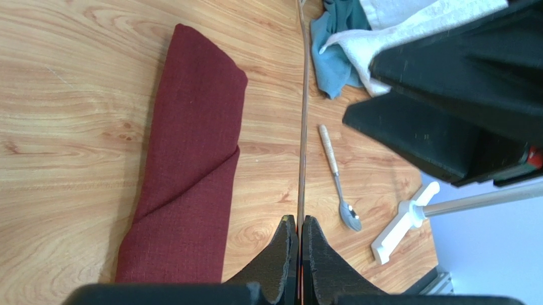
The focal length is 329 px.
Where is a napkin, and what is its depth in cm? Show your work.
Location: (187, 167)
Edges: (147, 153), (236, 166)
Size in the image = sqrt((236 - 147)^2 + (166 - 153)^2) = 90 px
Actual size: about 8.4 cm
Distance from the camera = focal length * actual size / size in the image = 329 * 8.4 / 90 = 30.7 cm
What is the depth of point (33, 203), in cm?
21.4
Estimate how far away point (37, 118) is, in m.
0.224
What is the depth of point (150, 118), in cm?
28.8
